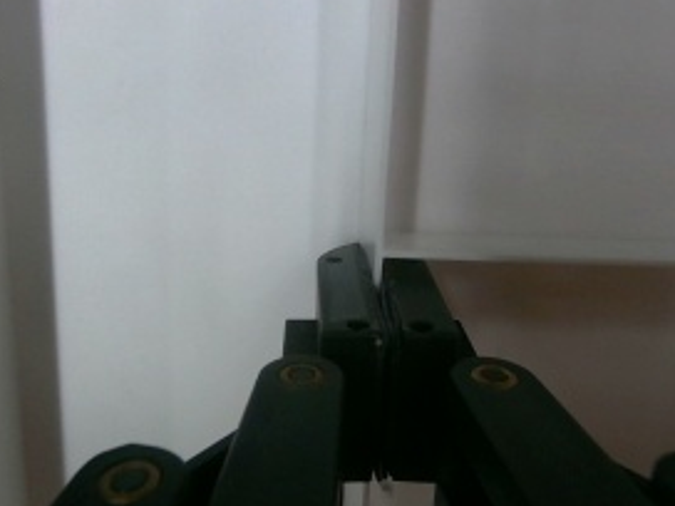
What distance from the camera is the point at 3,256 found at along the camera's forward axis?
0.179 meters

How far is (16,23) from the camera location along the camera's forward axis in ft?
0.556

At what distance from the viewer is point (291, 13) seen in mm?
173

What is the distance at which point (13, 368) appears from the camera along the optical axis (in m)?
0.185

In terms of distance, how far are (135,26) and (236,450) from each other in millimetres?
157

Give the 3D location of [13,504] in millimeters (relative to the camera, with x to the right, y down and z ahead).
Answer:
(-117, 91, 186)

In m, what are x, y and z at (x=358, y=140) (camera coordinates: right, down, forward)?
(0.007, -0.037, 0.177)

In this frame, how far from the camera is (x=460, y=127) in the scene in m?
0.177

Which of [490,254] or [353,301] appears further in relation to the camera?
[490,254]

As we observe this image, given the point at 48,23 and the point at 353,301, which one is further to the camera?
the point at 48,23

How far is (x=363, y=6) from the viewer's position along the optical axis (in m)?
0.172

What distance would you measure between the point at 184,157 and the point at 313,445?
0.137 m

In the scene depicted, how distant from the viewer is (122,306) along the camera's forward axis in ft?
0.606

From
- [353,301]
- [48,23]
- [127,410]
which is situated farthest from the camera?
[127,410]

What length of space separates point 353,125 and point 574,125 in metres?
0.072

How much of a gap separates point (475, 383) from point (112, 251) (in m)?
0.145

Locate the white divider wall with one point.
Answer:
[380, 120]

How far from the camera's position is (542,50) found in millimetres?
176
